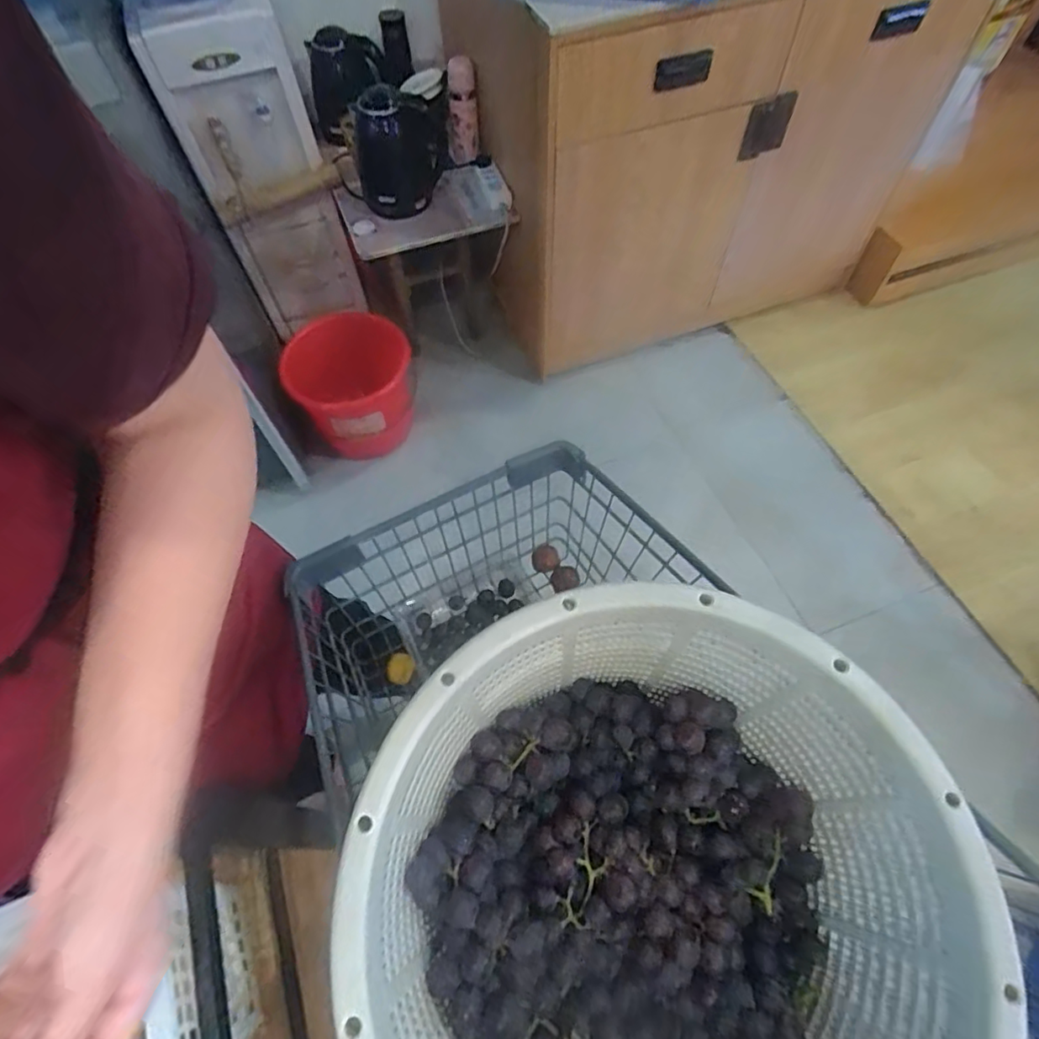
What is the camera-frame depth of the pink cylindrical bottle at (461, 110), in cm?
136.3
